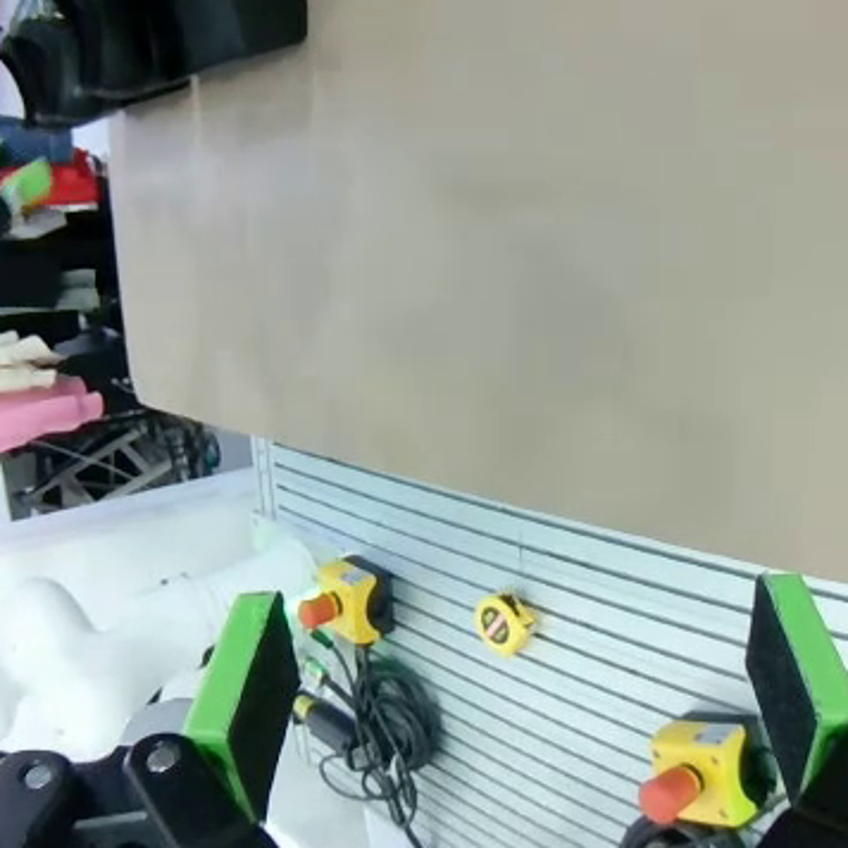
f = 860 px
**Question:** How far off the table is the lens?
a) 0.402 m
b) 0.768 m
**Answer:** a

